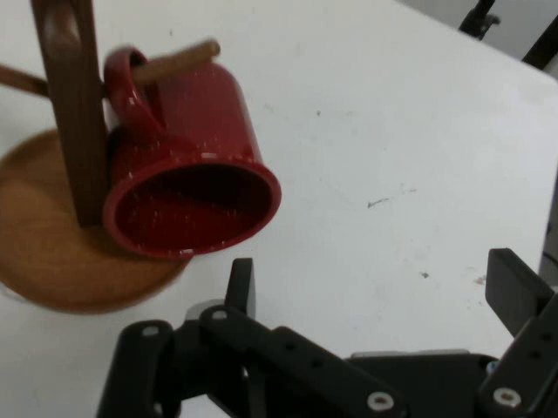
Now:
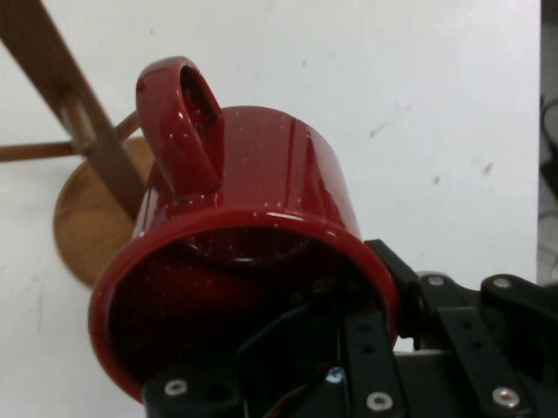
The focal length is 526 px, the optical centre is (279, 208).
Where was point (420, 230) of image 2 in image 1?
[395, 324]
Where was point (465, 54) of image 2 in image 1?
[480, 161]
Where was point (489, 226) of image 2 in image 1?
[469, 343]
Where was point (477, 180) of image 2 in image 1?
[466, 290]
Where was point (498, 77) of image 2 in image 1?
[508, 194]
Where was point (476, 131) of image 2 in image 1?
[476, 238]
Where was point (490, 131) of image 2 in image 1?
[490, 244]
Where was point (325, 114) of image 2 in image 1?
[325, 171]
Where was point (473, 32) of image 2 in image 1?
[493, 143]
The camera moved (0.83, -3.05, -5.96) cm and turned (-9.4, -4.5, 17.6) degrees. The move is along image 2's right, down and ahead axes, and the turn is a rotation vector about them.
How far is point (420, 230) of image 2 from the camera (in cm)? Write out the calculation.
In image 1: (395, 324)
Lens distortion: small
With the camera's turn undone = (395, 324) rotated by (9.4, 4.5, -17.6) degrees = (453, 192)
Shift in y = 192 - 230 = -38 px
Pixels from centre = 192 - 208 = -16 px
Depth = (focal length · move down - pixels from centre · move ahead) / shift = (526 · (-3.05) - (-16) · (-5.96)) / (-38) = (-1604.3 - 95.36) / (-38) = -1699.66 / (-38) = 44.7 cm
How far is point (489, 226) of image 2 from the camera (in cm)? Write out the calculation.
In image 1: (469, 343)
Lens distortion: small
With the camera's turn undone = (469, 343) rotated by (9.4, 4.5, -17.6) degrees = (532, 188)
Shift in x = 532 - 489 = 43 px
Pixels from centre = 532 - 279 = 253 px
Depth = (focal length · move right - pixels from centre · move ahead) / shift = (526 · 0.83 - 253 · (-5.96)) / 43 = (436.58 - (-1507.88)) / 43 = 1944.46 / 43 = 45.2 cm
